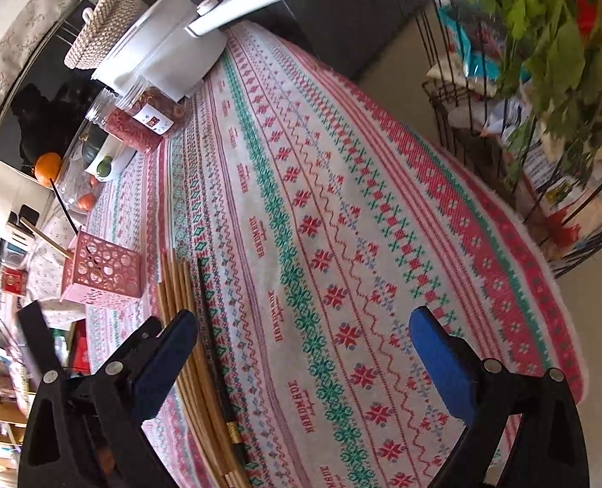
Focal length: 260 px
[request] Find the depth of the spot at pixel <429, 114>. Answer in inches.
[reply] 19.2 in
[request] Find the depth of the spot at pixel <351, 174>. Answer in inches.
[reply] 7.4 in
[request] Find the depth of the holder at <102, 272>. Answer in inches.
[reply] 9.8 in
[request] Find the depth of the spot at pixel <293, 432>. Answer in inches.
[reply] 6.0 in
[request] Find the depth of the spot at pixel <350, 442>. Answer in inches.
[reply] 5.3 in
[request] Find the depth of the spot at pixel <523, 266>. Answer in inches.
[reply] 4.6 in
